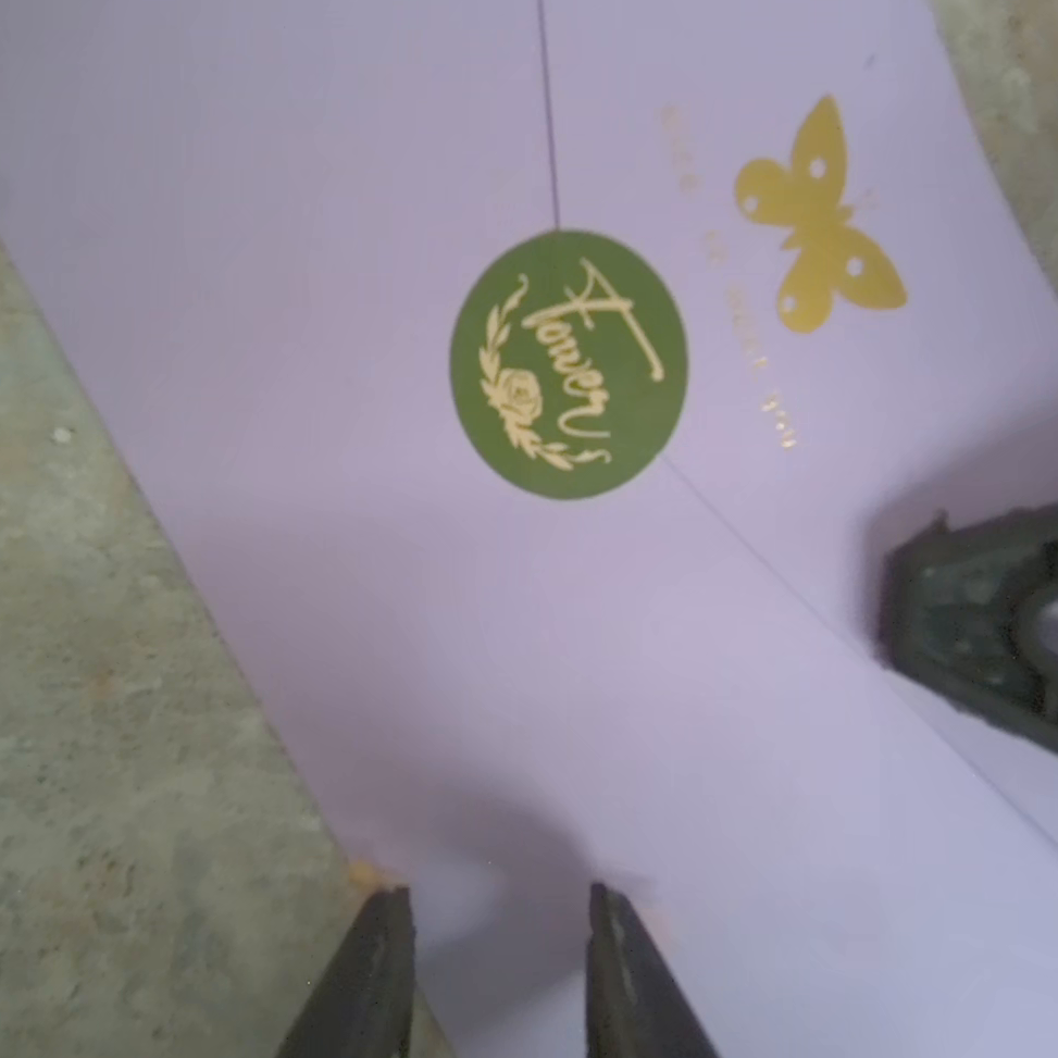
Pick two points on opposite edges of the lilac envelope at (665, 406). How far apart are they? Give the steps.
Physical span ~ 12.9 cm
Edge pixels: (232, 647), (1008, 217)
Apparent span = sqrt((1008 - 232)**2 + (647 - 217)**2) = 887 px
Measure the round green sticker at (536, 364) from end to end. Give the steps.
Physical span ~ 3.2 cm
Edge pixels: (450, 364), (686, 364)
Apparent span = 686 - 450 = 236 px
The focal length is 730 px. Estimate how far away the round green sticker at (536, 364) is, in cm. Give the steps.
Depth = focal length * physical span / apparent span = 730 * 3.2 / 236 = 9.9 cm
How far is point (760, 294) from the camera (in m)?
0.10
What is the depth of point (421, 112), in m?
0.09
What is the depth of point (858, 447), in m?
0.10
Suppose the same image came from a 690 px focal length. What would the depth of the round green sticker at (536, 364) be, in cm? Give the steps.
Depth = focal length * physical span / apparent span = 690 * 3.2 / 236 = 9.4 cm
